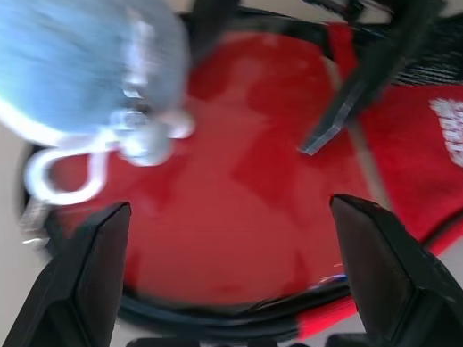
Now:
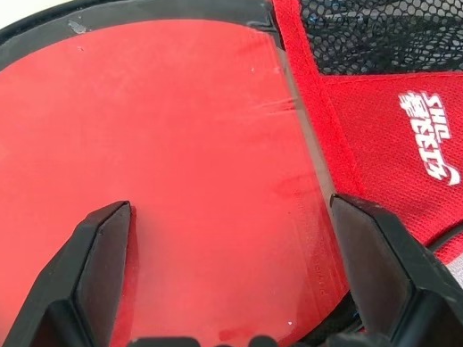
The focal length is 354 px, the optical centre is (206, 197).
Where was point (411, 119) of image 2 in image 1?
[440, 117]
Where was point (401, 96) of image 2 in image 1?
[432, 101]
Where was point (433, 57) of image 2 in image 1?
out of view
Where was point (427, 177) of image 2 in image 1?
[451, 164]
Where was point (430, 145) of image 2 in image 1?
[456, 140]
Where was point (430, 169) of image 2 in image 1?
[454, 158]
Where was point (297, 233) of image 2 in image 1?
hidden
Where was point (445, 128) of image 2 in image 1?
out of view
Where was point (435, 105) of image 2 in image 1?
out of view
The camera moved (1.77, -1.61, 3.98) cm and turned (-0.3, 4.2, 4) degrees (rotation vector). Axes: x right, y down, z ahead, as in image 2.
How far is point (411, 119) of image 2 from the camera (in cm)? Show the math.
Match in image 1: (440, 117)
Lens distortion: small
With the camera's turn undone = (440, 117) rotated by (0.3, -4.2, -4) degrees = (399, 104)
Parallax in y = 104 - 119 = -15 px
Pixels from centre = 104 - 197 = -93 px
Depth = (focal length × move down - pixels from centre × move ahead) / parallax = (354 × (-1.61) - (-93) × 3.98) / (-15) = (-569.94 - (-370.14)) / (-15) = -199.8 / (-15) = 13.3 cm
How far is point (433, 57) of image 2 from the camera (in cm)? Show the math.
Match in image 1: out of view, so can't triangulate
Depth by eye ≈ 15.6 cm
